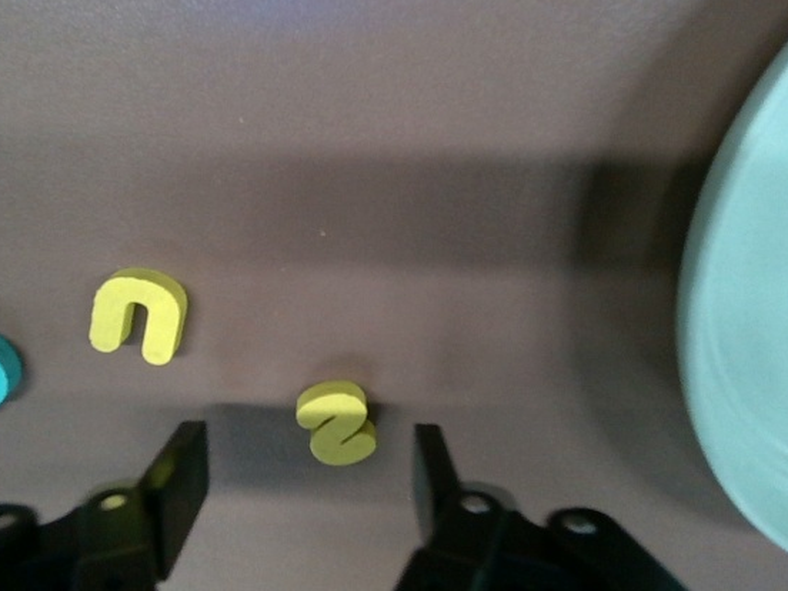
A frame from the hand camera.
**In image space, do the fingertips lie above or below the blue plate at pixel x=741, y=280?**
The fingertips appear below the blue plate at pixel x=741, y=280 in the image.

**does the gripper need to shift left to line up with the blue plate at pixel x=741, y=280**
No

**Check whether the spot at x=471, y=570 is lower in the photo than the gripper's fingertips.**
Yes.

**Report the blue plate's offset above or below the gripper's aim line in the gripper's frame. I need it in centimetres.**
Roughly 5.3 centimetres up.

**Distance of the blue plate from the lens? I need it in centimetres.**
Approximately 14.9 centimetres.

